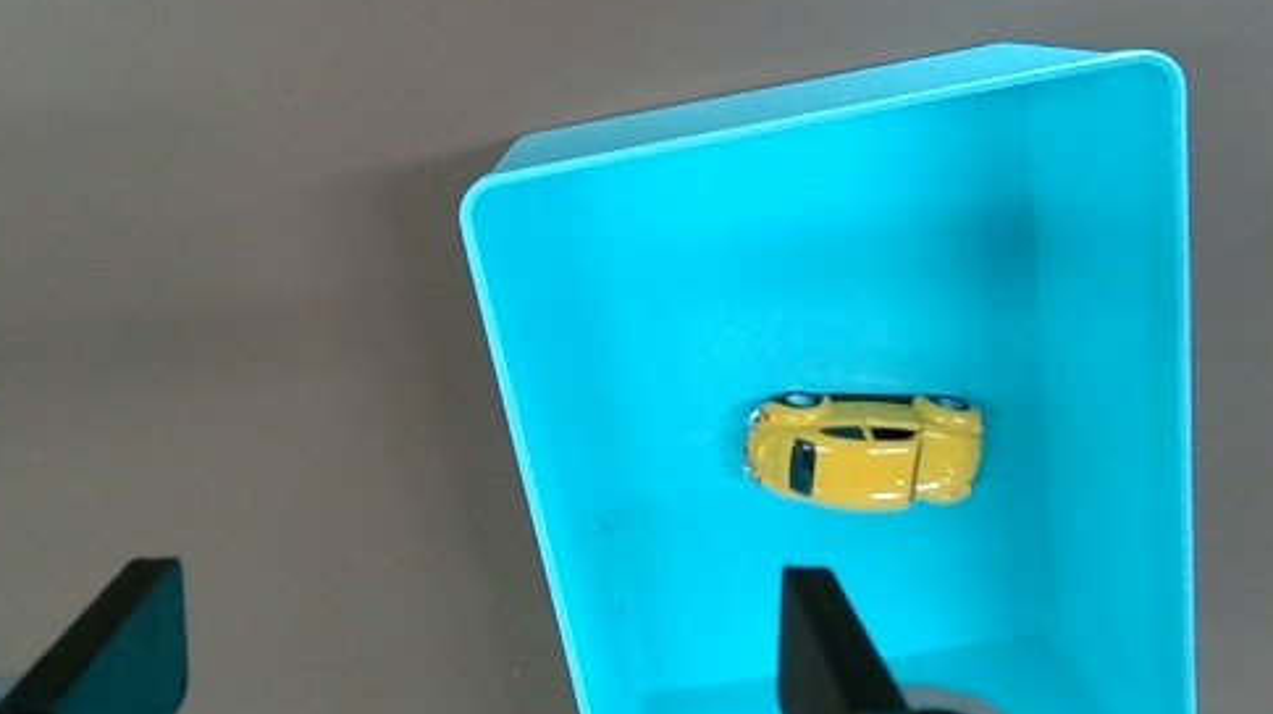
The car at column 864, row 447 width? 4.8 cm
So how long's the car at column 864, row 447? 10.3 cm
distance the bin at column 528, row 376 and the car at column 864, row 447 15.8 cm
